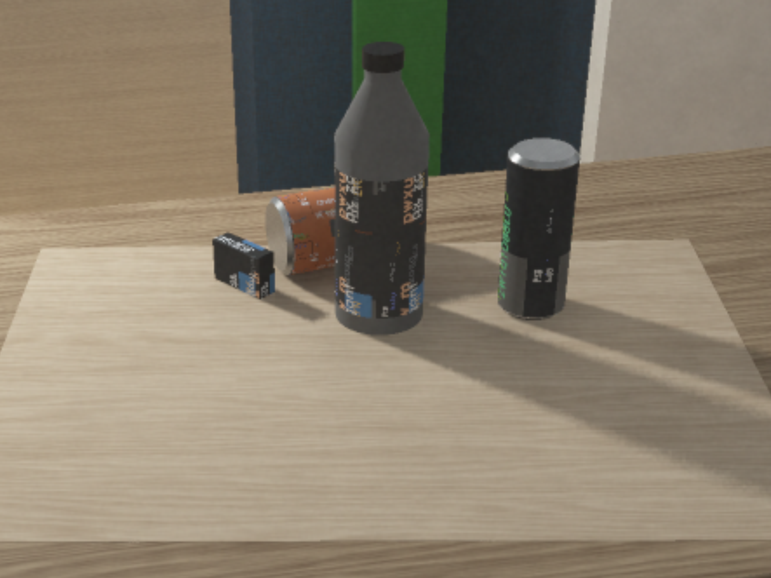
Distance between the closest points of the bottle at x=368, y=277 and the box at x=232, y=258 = 5.6 centimeters
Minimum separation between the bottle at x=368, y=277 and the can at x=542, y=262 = 6.0 centimeters
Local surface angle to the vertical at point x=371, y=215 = 0°
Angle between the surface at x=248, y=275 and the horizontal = 90°
